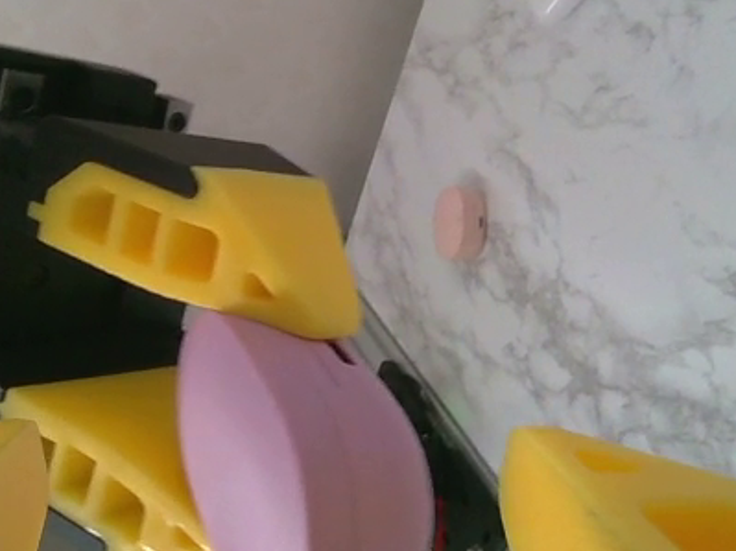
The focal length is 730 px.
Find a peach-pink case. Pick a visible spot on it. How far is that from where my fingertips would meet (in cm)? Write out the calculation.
Where the fingertips would meet: pixel (272, 453), depth: about 9.3 cm
Peach-pink case: pixel (462, 222), depth: about 56.2 cm
Forward = object depth - fingertip depth = 56.2 - 9.3 = 46.9 cm
Right of the fingertips: about 14.8 cm
Down from the fingertips: about -0.1 cm
Distance = sqrt(forward^2 + right^2 + down^2) = sqrt(46.9^2 + 14.8^2 + (-0.1)^2) = 49.2 cm
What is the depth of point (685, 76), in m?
0.419
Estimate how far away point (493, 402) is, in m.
0.535
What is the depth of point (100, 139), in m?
0.139
